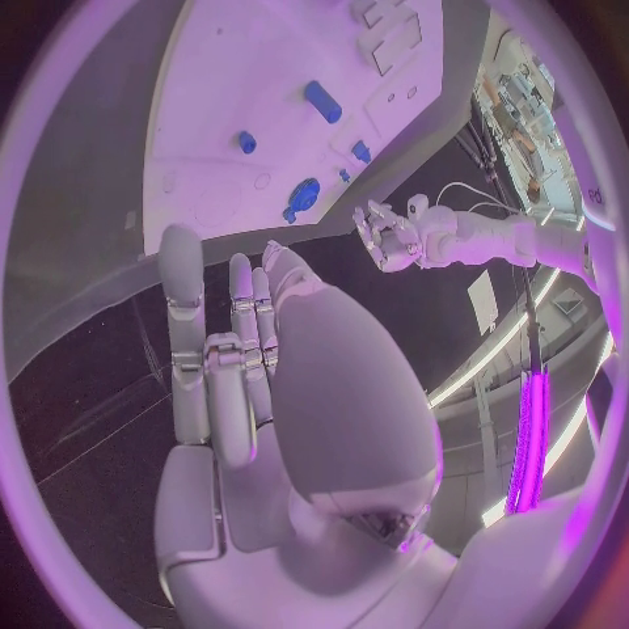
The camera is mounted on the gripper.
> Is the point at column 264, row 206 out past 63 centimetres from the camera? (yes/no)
No
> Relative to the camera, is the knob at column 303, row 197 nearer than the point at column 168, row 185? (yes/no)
No
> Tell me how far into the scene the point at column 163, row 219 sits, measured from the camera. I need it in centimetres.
Around 14.4 centimetres
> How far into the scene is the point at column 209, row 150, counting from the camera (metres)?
Around 0.122 metres
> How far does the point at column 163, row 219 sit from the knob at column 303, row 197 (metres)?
Around 0.211 metres
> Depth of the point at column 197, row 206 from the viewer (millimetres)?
Around 167 millimetres
